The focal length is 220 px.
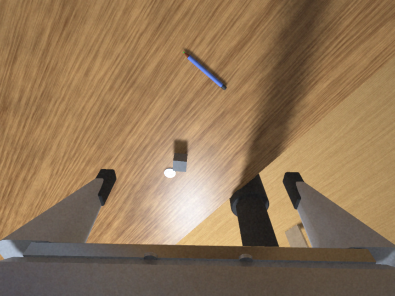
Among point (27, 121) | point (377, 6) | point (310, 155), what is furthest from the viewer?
point (310, 155)

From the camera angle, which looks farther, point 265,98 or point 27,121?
point 27,121

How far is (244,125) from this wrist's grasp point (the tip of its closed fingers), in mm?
320

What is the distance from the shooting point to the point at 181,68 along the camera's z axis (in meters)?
0.382

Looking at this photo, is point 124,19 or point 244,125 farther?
point 244,125

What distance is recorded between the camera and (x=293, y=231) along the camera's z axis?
163.9 centimetres

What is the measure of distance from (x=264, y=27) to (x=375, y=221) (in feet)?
6.221

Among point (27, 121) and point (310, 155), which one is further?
point (310, 155)

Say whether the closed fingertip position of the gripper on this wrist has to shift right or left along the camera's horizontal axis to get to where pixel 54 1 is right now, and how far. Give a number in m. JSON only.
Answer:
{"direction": "left", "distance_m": 0.214}

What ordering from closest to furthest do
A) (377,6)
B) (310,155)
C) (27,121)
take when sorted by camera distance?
(377,6)
(27,121)
(310,155)

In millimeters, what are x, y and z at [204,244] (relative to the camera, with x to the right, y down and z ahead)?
(55, 768, 1787)

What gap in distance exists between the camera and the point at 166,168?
1.621 ft

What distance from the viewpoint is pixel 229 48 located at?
0.365 m

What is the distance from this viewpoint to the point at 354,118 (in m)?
1.212

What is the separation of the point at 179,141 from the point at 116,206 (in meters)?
0.247

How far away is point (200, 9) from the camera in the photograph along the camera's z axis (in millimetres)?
337

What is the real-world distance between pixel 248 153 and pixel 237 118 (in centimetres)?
8.4

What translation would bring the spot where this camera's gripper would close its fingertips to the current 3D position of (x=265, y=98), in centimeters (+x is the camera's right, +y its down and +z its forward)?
(12.3, -10.8, 27.2)

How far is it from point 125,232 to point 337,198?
1.469 meters

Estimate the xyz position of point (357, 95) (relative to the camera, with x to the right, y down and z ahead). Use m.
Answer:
(0.814, -0.270, 1.145)

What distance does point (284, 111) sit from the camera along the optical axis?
0.421 metres

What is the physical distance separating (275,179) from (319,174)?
0.879 feet

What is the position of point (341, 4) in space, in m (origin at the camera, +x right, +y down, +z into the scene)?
(0.214, -0.213, 0.332)

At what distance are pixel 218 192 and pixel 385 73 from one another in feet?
3.705

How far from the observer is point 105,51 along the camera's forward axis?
0.368m

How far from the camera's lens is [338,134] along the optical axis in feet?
4.146
